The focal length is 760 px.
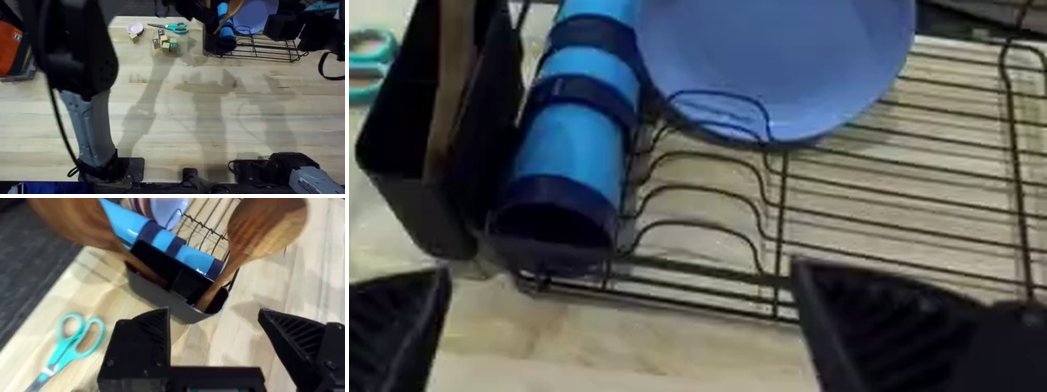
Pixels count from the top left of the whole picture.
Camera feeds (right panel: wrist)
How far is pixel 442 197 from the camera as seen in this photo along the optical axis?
39.6cm

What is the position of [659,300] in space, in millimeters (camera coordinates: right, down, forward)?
(-26, 69, 497)

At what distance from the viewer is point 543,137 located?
45.4 cm

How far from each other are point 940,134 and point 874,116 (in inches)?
1.95

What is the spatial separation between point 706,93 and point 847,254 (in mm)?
147

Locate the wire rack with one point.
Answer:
(911, 201)

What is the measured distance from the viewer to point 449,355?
0.464 m

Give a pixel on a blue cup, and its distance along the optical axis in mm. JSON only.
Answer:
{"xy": [569, 93], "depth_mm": 472}

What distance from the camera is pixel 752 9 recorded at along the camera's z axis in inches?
19.95

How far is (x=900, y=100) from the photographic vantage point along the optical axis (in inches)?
23.94

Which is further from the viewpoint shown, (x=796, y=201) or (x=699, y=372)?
(x=796, y=201)

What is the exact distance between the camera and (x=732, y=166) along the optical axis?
56.1 cm

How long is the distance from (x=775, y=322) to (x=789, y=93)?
16.1cm

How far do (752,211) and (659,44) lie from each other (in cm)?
13.4

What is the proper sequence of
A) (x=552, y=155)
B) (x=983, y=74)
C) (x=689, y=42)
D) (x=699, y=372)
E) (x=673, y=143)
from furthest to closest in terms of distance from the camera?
(x=983, y=74), (x=673, y=143), (x=689, y=42), (x=699, y=372), (x=552, y=155)

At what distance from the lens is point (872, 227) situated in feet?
1.779

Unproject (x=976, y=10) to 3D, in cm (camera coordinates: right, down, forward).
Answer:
(63.5, -42.8, 184.1)

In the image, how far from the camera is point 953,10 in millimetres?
1855
